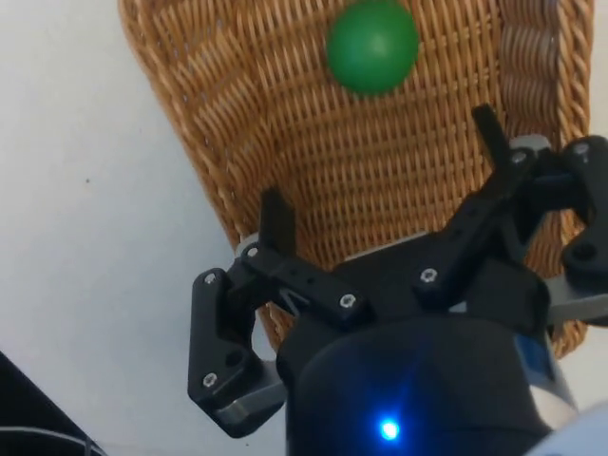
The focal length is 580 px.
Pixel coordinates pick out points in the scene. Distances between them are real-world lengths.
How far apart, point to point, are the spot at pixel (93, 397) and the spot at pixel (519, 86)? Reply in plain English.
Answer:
Going straight from the spot at pixel (93, 397) to the spot at pixel (519, 86) covers 46.1 centimeters.
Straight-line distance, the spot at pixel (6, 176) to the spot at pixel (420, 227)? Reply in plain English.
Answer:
The distance separating the spot at pixel (6, 176) and the spot at pixel (420, 227) is roughly 27.7 centimeters.
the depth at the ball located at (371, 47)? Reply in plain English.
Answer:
The distance from the camera to the ball located at (371, 47) is 26.9 centimeters.
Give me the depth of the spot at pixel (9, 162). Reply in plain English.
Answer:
The camera sees the spot at pixel (9, 162) at a depth of 38.3 centimeters.
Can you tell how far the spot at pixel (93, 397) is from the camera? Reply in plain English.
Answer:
By my estimate, the spot at pixel (93, 397) is 55.1 centimeters from the camera.
